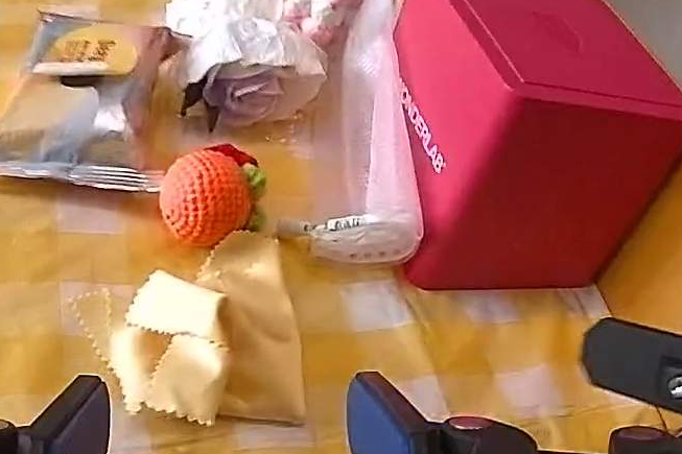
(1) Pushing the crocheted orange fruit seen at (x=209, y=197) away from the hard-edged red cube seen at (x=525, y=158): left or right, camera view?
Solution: left
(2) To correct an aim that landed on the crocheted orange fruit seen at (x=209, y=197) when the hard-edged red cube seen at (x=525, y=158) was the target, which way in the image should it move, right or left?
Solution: right
